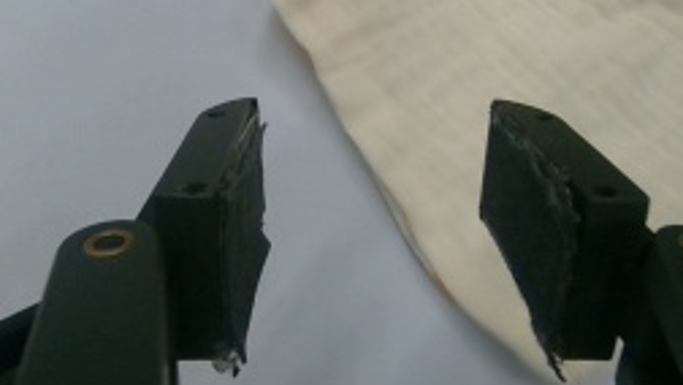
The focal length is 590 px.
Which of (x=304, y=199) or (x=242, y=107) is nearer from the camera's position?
(x=242, y=107)

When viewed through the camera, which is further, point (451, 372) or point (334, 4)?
point (334, 4)

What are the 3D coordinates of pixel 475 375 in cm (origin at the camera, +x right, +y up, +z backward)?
(3.5, -4.7, -15.5)

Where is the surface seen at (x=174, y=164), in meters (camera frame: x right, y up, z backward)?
(-0.025, 0.004, -0.087)

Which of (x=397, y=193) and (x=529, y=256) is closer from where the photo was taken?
(x=529, y=256)

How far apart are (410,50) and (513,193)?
103 mm

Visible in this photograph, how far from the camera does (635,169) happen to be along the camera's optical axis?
18.1 centimetres

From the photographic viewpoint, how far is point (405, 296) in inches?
6.32

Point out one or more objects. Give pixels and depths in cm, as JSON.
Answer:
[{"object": "cloth", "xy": [600, 12], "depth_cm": 20.4}]

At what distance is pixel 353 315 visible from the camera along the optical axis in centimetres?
15.7

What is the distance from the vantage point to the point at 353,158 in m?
0.175

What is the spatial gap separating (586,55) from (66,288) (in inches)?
7.16

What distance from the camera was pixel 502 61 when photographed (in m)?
0.192

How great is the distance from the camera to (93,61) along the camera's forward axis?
0.586 ft

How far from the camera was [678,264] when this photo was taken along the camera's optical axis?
0.070 metres

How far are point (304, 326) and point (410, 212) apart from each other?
0.044m

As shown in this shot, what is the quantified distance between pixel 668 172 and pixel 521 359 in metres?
0.077

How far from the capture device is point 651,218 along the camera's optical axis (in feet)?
0.576
